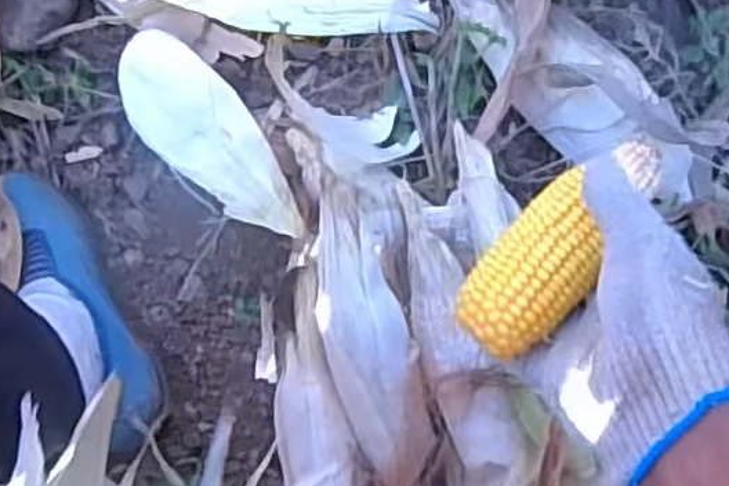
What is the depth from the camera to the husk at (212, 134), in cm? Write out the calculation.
Edges: (120, 56), (305, 229)
Physical span parallel to the image plane ~ 18.9 cm
Span in pixels = sqrt((305 - 120)**2 + (229 - 56)**2) = 253 px
Focal length ~ 870 px
Distance = focal length * physical span / span in pixels = 870 * 18.9 / 253 = 65.0 cm
